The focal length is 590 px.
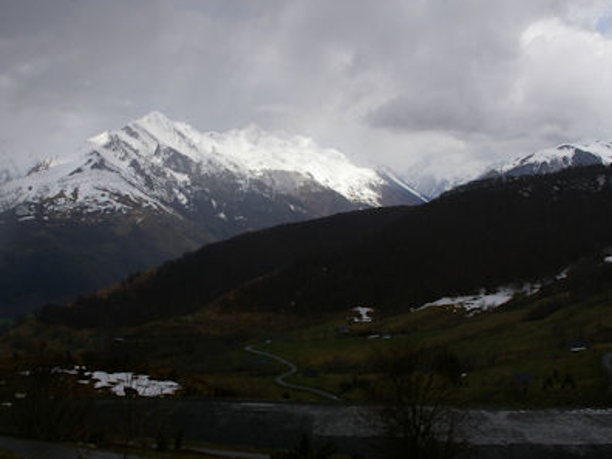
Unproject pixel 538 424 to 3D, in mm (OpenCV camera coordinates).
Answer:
(22538, 19053, 60648)

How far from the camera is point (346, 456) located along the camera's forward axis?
53065 millimetres

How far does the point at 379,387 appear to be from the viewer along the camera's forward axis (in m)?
48.3

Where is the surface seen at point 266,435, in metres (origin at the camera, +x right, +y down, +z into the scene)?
(-4.21, 21.28, 61.53)

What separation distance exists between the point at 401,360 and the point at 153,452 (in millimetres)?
19273

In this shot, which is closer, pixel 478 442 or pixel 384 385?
pixel 384 385

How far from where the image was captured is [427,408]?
45.7m

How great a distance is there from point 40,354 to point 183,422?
17.0m

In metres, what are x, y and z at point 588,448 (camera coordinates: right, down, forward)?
(25.72, 20.18, 57.48)

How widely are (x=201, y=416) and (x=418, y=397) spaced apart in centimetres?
3380

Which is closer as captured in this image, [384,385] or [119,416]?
[384,385]

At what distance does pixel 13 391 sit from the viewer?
68.8m

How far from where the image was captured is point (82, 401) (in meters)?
55.1

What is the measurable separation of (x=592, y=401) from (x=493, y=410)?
24770 mm

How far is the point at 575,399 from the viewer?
269 feet

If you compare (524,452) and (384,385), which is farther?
(524,452)

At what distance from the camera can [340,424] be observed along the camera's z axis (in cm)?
6223

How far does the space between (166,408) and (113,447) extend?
1958 centimetres

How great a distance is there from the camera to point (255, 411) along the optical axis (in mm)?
66173

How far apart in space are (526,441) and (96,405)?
46.1 m

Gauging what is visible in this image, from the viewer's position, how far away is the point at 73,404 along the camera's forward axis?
162 ft
